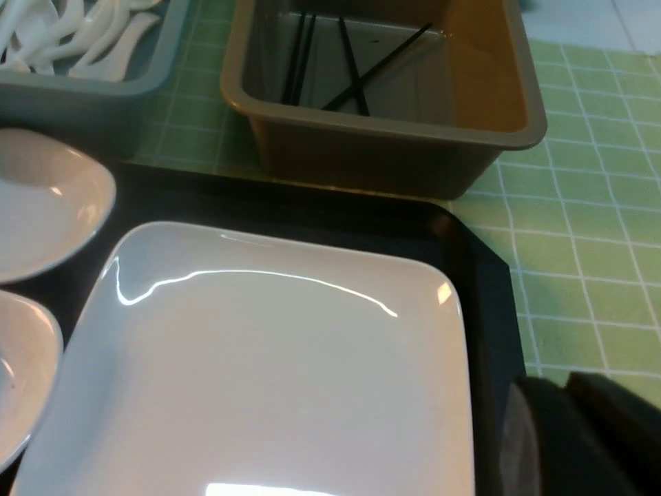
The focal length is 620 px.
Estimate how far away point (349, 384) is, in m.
0.390
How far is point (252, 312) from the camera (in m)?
0.417
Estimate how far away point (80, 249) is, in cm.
41.2
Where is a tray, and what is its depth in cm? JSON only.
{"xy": [399, 228], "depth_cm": 47.7}
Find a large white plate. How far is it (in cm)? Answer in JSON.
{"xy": [265, 374], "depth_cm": 39.0}
